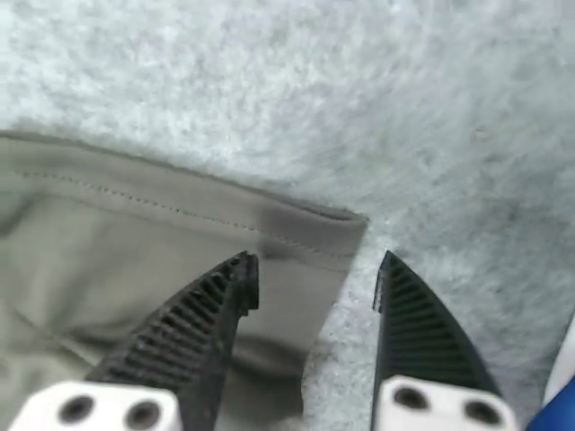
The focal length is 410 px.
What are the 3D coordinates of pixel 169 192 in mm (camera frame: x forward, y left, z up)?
(127, 35, 6)

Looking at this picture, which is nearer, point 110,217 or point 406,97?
point 406,97

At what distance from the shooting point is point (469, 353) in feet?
0.28

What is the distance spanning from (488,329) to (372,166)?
0.243 ft

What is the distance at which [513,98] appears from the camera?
0.359 ft

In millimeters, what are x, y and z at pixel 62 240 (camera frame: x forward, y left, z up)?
(135, 73, -10)

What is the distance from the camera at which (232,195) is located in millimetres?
126

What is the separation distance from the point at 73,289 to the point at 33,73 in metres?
0.07

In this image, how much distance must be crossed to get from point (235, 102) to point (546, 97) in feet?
0.27

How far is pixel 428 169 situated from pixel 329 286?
0.05 metres

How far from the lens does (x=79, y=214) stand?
0.13 m

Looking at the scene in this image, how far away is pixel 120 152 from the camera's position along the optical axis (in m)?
0.12

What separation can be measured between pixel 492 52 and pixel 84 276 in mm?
141

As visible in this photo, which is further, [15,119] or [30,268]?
[30,268]

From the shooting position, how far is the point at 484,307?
0.455 feet

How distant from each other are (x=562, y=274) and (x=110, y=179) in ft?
0.48

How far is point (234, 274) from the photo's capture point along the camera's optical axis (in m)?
0.12

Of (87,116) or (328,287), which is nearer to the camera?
(87,116)

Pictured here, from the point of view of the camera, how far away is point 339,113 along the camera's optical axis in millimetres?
114

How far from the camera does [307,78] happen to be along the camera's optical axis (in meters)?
0.11

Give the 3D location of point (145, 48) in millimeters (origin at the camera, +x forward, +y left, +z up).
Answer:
(109, 36, 44)
